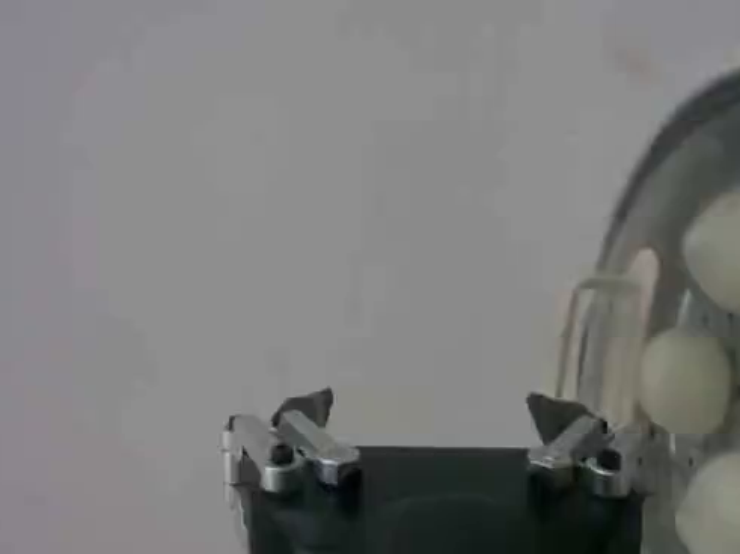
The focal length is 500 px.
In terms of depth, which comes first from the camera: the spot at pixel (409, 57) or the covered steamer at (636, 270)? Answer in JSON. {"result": "covered steamer at (636, 270)"}
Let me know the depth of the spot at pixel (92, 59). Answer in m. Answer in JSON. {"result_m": 0.631}
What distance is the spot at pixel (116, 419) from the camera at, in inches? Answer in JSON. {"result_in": 23.3}
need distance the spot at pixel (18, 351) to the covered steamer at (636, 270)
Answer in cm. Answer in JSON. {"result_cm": 67.2}
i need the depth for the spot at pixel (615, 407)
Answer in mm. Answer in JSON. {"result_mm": 376}
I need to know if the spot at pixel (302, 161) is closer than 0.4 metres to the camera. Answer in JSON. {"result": false}
